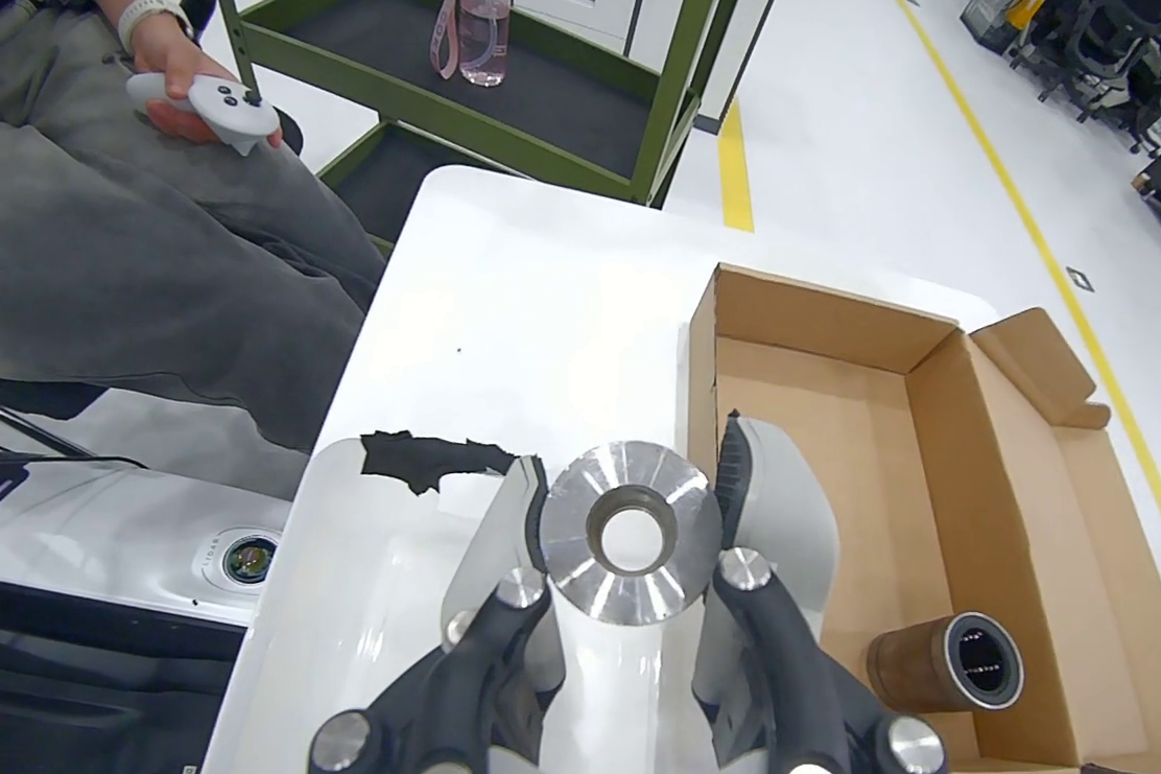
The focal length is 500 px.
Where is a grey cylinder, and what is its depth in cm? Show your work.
Pixel: (916, 653)
Opposite edges: (867, 666), (1020, 659)
Size in the image = sqrt((1020 - 867)^2 + (666 - 659)^2) = 153 px
Actual size ≈ 8.5 cm
Depth = focal length * actual size / size in the image = 500 * 8.5 / 153 = 27.8 cm
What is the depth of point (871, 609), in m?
0.340
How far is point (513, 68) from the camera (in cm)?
83.2
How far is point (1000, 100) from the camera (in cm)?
274.4
